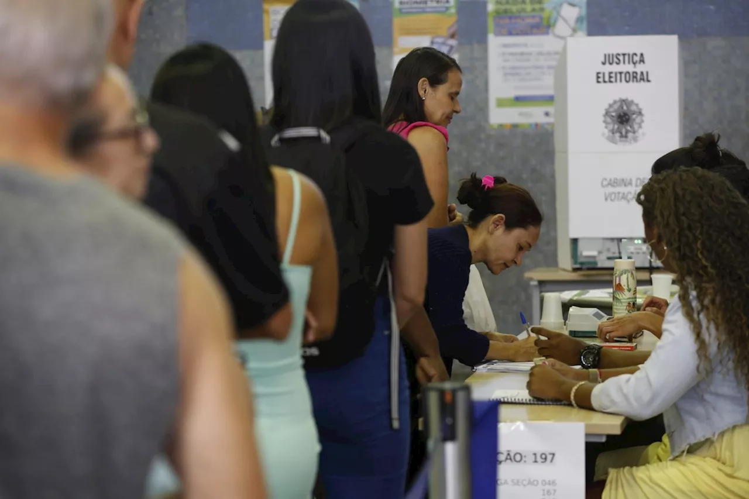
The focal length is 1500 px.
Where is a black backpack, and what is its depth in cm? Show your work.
Location: (344, 224)
Edges: (317, 128), (357, 355)
Apparent size = √((357 - 317)² + (355 - 128)²) = 230 px
Real size ≈ 48.8 cm
Distance from the camera = focal length × real size / apparent size = 1500 × 48.8 / 230 = 318.3 cm
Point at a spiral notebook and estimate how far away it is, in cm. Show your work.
Location: (523, 398)
Edges: (492, 394), (571, 405)
Apparent size = √((571 - 492)² + (405 - 394)²) = 80 px
Real size ≈ 20.9 cm
Distance from the camera = focal length × real size / apparent size = 1500 × 20.9 / 80 = 391.9 cm
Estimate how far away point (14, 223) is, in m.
1.910
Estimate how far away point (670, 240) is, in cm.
375.8
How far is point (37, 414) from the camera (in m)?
1.904
